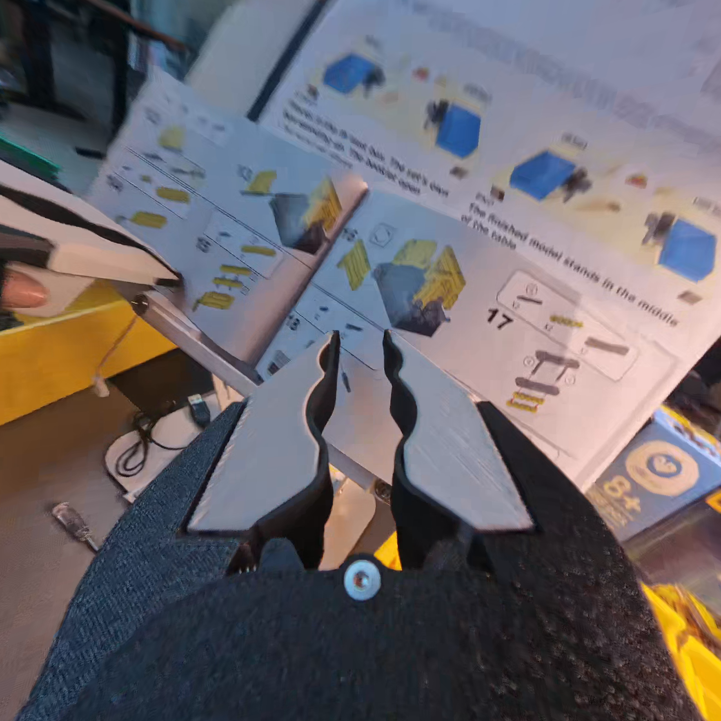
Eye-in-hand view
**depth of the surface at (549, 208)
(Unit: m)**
The camera is 0.173 m from the surface at (549, 208).

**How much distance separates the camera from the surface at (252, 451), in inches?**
About 3.1 in from the camera.

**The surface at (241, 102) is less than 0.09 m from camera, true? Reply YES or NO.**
NO

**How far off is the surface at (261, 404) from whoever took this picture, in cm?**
9.3 cm or so.

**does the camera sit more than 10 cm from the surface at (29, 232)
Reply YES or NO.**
YES

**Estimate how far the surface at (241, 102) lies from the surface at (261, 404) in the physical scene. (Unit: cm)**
Close to 22.2 cm.

